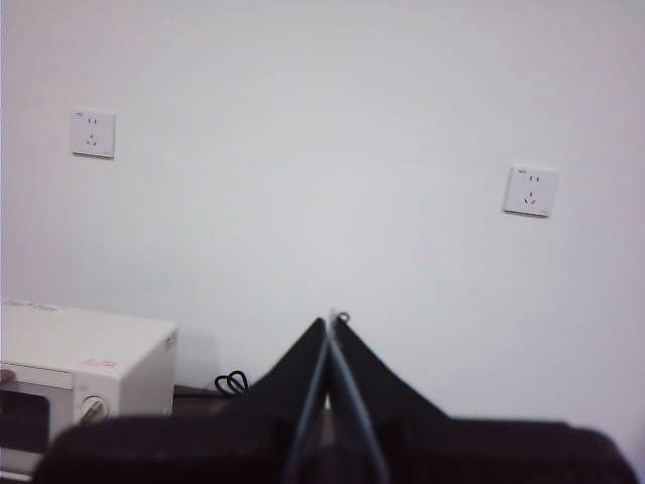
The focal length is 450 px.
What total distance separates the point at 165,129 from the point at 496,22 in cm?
65.2

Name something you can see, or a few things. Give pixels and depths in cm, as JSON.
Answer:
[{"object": "oven", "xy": [86, 374], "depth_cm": 60.4}]

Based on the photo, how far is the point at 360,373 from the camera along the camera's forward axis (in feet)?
0.320

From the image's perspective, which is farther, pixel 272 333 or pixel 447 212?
pixel 272 333

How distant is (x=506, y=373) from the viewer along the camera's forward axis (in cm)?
93.5

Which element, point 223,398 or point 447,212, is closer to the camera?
point 447,212

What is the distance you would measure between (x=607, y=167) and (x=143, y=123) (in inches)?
35.02

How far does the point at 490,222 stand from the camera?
88.5 cm

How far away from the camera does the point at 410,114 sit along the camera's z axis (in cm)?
86.3

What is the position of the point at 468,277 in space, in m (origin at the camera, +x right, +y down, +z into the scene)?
(0.274, 0.074, 0.906)

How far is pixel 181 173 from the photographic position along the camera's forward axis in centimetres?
90.9

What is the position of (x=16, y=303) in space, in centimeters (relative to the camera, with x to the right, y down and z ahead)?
(-54.0, 10.7, 78.5)

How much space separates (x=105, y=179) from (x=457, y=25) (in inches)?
29.13

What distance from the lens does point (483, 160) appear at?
34.15 inches

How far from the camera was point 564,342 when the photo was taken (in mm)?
913

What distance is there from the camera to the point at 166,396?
0.791 metres

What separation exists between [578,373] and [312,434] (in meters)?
0.988
